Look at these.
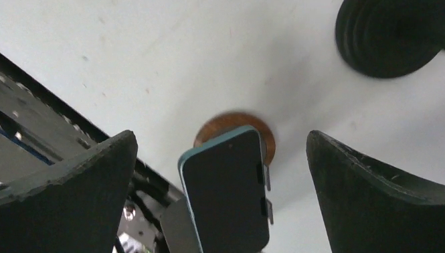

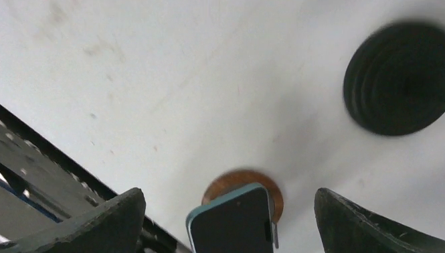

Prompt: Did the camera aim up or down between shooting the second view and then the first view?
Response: down

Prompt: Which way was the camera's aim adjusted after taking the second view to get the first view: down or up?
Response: down

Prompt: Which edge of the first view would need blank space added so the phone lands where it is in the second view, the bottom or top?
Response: top

